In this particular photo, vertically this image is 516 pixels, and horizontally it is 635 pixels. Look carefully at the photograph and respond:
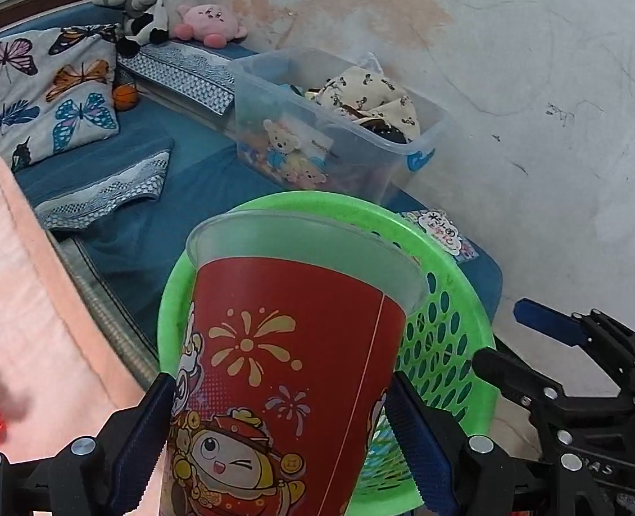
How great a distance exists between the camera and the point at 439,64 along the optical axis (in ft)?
2.19

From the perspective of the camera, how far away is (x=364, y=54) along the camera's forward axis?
736 mm

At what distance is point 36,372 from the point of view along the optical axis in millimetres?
157

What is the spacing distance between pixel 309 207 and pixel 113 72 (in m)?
1.00

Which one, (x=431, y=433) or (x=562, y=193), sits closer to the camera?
(x=431, y=433)

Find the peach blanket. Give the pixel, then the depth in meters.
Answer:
[16, 299], 0.182 meters

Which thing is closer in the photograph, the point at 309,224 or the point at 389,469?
the point at 309,224

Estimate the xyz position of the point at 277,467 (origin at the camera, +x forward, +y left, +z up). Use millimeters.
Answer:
(74, 9, -52)

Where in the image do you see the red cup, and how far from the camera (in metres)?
[280,411], 0.078 metres

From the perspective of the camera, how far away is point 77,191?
64.3 centimetres

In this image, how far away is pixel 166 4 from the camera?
30.85 inches

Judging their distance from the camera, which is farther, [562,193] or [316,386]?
[562,193]

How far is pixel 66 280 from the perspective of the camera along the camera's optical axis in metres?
0.21

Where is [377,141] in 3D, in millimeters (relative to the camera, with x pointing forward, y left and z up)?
(534, -100, 188)

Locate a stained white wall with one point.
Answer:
[533,46]

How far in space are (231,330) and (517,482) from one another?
0.283ft

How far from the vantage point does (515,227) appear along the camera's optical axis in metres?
0.76

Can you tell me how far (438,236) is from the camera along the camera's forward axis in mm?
791

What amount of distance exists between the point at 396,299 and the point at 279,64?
0.84 meters

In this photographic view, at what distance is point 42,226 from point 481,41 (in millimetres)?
817
